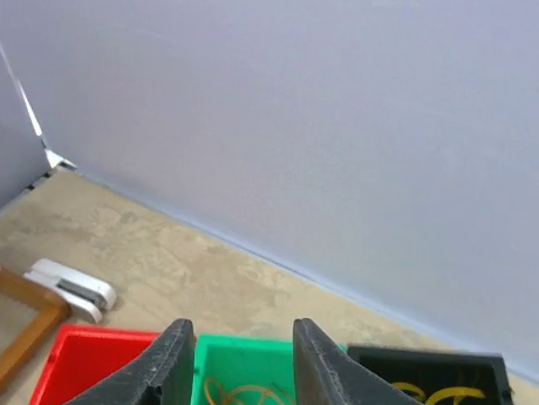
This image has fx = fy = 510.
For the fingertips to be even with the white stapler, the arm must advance 236 millimetres.
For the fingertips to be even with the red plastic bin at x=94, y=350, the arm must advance 142 millimetres.
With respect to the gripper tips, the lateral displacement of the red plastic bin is 130 millimetres to the left.
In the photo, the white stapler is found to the left of the gripper.
